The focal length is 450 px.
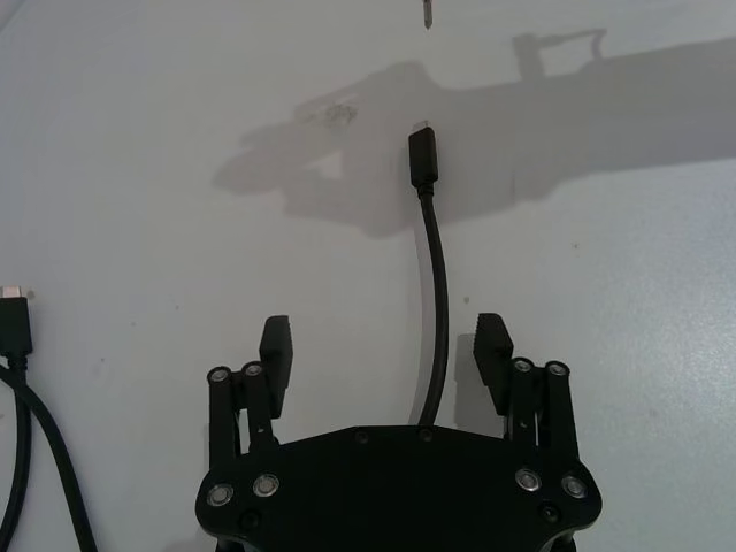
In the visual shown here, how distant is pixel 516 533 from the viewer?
3.53 inches

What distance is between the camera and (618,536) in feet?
0.49

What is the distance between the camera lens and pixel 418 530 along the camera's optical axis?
9.0 cm

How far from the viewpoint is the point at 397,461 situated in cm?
10.5

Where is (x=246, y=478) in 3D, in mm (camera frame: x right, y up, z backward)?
(-27, -45, -102)

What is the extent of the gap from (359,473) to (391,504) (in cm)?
1.0

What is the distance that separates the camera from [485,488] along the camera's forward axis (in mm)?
99

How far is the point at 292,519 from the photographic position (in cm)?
9.3

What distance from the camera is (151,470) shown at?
7.55 inches

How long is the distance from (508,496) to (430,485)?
17mm

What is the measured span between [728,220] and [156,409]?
262 mm

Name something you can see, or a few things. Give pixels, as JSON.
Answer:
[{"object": "cable", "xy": [437, 299]}]

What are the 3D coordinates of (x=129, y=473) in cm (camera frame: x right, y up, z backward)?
(-10.2, -8.4, -19.2)

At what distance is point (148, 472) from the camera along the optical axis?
0.19 meters
